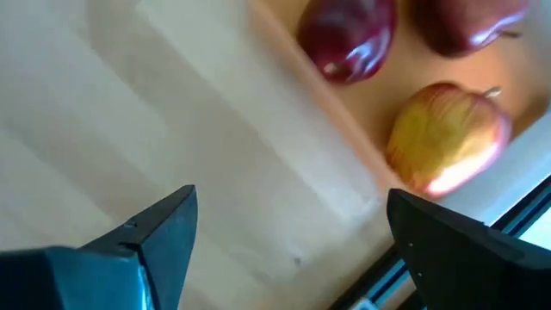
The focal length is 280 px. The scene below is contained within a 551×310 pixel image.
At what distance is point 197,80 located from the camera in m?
0.237

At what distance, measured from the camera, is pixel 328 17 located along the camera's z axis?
186 mm

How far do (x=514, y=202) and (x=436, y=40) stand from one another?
15.1cm

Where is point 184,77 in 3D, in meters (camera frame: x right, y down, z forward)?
(-0.076, -0.065, 0.236)

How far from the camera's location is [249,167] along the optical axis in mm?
249

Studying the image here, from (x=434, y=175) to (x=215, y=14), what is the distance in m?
0.217

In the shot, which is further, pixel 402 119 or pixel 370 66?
pixel 402 119

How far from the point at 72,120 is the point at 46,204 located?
7.5 cm

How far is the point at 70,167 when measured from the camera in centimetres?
23.4

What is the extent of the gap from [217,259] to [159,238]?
20.0 centimetres

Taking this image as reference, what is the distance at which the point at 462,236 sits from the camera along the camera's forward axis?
68 millimetres

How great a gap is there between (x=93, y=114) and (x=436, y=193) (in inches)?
11.25

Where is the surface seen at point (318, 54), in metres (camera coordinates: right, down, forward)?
(0.030, -0.068, 0.191)

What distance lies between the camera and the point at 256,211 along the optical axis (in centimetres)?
25.4

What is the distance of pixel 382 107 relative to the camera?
0.254 m

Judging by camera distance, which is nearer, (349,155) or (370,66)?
(370,66)

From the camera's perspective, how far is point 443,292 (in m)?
0.076

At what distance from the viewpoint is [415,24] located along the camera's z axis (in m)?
0.248

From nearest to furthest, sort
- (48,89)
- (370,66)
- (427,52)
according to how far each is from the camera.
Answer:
(370,66)
(48,89)
(427,52)

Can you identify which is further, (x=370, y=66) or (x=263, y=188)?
(x=263, y=188)

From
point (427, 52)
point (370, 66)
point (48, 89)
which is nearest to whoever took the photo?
point (370, 66)

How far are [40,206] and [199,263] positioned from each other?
0.141 meters

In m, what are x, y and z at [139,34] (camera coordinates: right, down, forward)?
(-0.111, -0.099, 0.229)
